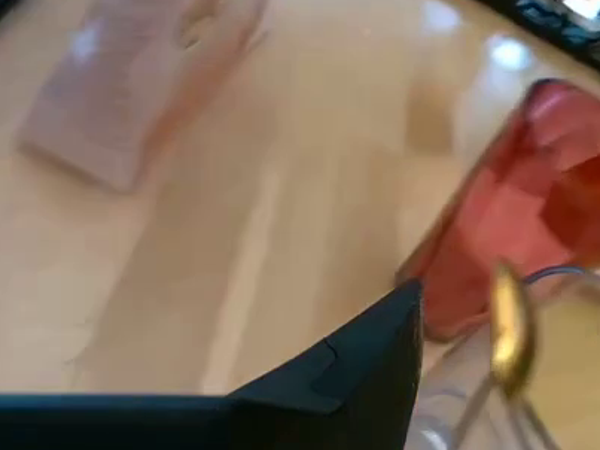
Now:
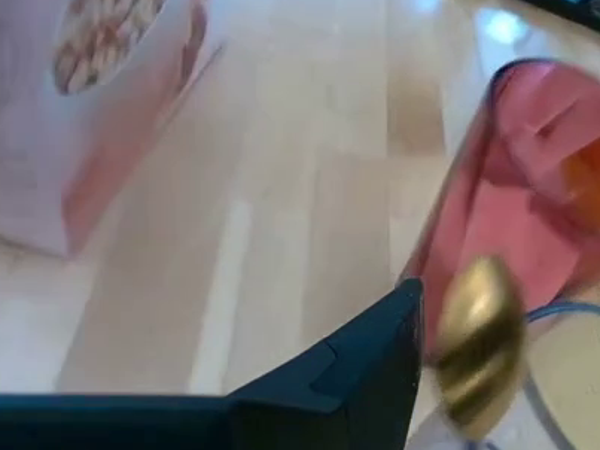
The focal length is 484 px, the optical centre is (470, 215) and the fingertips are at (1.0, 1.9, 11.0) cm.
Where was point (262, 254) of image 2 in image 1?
[289, 219]
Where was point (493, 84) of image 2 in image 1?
[530, 91]
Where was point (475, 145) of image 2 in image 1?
[506, 140]
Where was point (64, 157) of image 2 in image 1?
[158, 100]
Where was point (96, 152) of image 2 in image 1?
[174, 102]
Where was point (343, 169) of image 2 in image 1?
[363, 155]
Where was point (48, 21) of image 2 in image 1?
out of view
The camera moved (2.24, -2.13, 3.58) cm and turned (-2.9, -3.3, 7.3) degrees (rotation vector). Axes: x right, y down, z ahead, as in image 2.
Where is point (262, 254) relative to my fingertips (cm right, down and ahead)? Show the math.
In image 1: (289, 219)
Lens distortion: small
With the camera's turn undone = (289, 219) rotated by (2.9, 3.3, -7.3) degrees = (321, 215)
Parallax in x = 321 − 262 = 59 px
Pixels from centre = 321 − 470 = -149 px
Depth = (focal length × move right − pixels from centre × move ahead) / parallax = (484 × 2.24 − (-149) × 3.58) / 59 = (1084.16 − (-533.42)) / 59 = 1617.58 / 59 = 27.4 cm
Right of the camera = (x − centre x) × depth / focal length = (262 − 470) × 27.4 / 484 = -11.8 cm
Down from the camera = (y − centre y) × depth / focal length = (254 − 215) × 27.4 / 484 = 2.2 cm
From the fingertips = (right, down, depth) − fingertips = (-11.8, 2.2, 27.4) − (1.0, 1.9, 11.0) = (-12.8, 0.3, 16.4) cm
Is that point where the fingertips would close? no
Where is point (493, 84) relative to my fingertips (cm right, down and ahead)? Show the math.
In image 1: (530, 91)
Lens distortion: small
With the camera's turn undone = (530, 91) rotated by (2.9, 3.3, -7.3) degrees = (541, 55)
Parallax in x = 541 − 493 = 48 px
Pixels from centre = 541 − 470 = 71 px
Depth = (focal length × move right − pixels from centre × move ahead) / parallax = (484 × 2.24 − 71 × 3.58) / 48 = (1084.16 − 254.18) / 48 = 829.98 / 48 = 17.3 cm
Right of the camera = (x − centre x) × depth / focal length = (493 − 470) × 17.3 / 484 = 0.8 cm
Down from the camera = (y − centre y) × depth / focal length = (84 − 215) × 17.3 / 484 = -4.7 cm
From the fingertips = (right, down, depth) − fingertips = (0.8, -4.7, 17.3) − (1.0, 1.9, 11.0) = (-0.2, -6.6, 6.3) cm
Is that point where the fingertips would close? no
